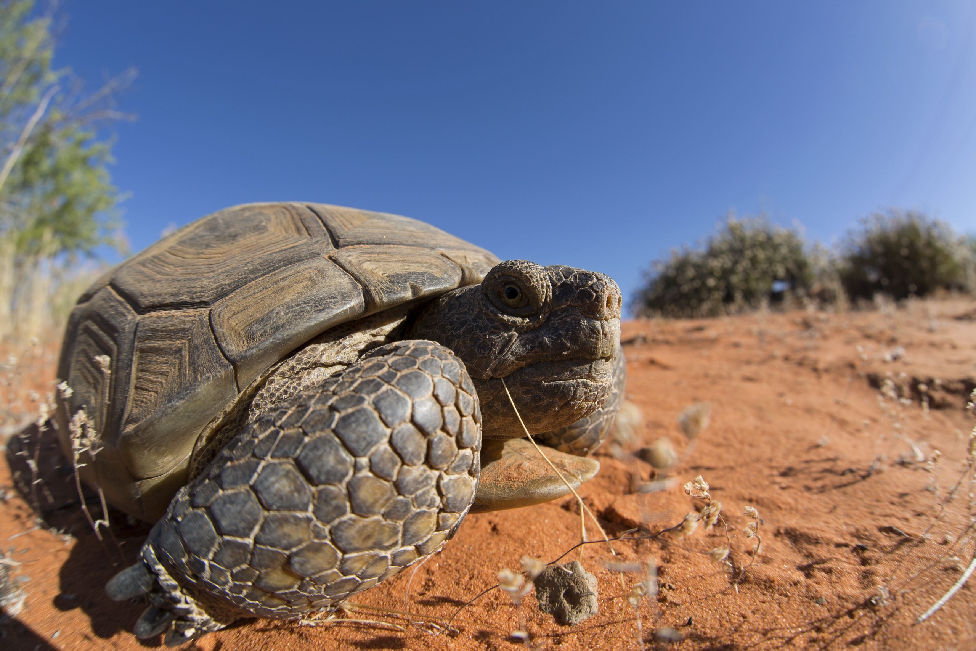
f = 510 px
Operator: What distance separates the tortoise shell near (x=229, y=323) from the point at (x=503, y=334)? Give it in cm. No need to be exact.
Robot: 12
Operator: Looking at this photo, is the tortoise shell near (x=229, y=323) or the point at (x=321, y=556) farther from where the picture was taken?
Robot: tortoise shell near (x=229, y=323)
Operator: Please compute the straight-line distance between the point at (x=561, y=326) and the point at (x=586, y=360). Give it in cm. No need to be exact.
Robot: 2
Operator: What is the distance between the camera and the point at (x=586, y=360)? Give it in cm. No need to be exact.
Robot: 22
